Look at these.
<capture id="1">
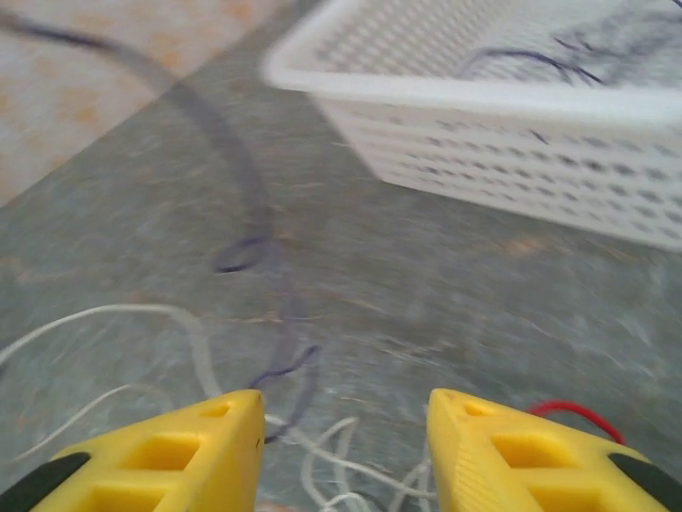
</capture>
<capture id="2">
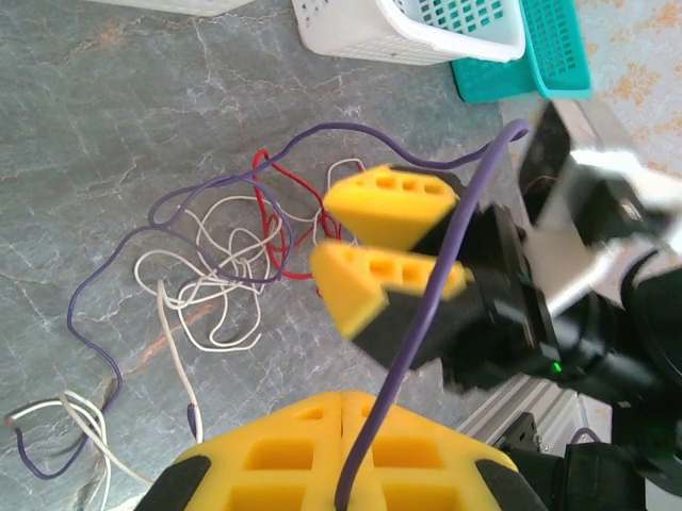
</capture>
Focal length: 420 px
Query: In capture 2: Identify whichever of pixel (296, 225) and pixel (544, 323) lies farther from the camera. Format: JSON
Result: {"estimate": "pixel (296, 225)"}
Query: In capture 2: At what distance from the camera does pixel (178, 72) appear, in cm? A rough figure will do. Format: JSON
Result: {"estimate_cm": 27}
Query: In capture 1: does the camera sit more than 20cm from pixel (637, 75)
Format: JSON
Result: {"estimate": true}
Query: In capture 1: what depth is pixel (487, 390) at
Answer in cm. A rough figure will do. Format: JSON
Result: {"estimate_cm": 19}
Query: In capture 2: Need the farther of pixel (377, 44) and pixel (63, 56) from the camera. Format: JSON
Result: {"estimate": "pixel (377, 44)"}
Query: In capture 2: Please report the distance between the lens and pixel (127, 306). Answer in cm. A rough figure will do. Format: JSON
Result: {"estimate_cm": 23}
